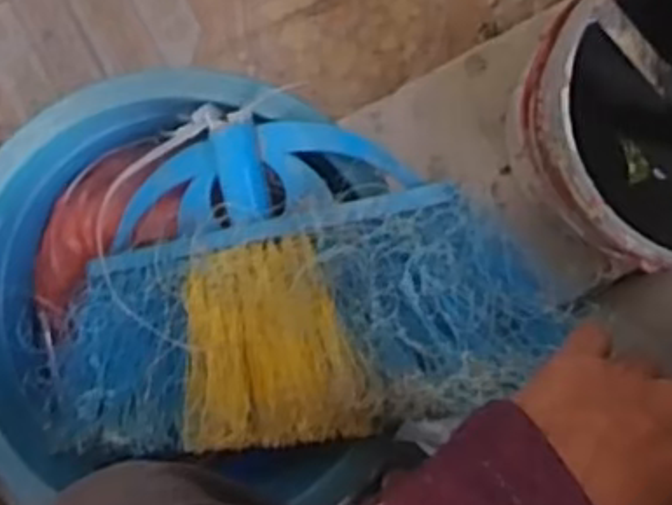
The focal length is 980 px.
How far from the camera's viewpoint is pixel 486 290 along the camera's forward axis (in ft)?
1.466

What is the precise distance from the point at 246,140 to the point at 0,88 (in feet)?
1.418

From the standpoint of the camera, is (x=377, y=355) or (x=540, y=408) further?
(x=377, y=355)

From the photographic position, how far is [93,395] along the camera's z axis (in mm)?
543

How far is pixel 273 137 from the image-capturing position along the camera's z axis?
511 mm

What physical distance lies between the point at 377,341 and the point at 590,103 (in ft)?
1.341

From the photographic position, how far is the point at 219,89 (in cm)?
50.8

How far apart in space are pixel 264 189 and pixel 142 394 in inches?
5.20

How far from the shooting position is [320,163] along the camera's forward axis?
0.509 m

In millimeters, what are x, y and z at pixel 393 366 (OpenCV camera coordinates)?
(27, 53, 463)

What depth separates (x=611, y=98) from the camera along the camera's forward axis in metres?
0.783

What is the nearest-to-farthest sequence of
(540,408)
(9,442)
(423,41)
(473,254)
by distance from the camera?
(540,408) < (473,254) < (9,442) < (423,41)

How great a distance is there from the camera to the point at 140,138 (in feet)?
1.857

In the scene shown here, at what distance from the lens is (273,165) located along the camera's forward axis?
20.17 inches

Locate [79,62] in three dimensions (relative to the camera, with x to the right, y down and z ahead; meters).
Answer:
(-0.226, -0.168, 0.853)

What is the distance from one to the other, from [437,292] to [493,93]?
31.9 cm

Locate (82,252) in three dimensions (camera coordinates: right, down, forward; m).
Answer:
(-0.152, 0.000, 0.586)

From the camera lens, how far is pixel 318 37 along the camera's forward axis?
84.1cm

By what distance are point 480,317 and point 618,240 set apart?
0.481 ft

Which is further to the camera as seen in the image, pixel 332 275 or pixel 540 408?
pixel 332 275

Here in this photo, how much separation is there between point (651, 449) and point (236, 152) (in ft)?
0.886

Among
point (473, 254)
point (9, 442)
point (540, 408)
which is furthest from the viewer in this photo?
point (9, 442)

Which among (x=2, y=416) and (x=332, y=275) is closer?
(x=332, y=275)
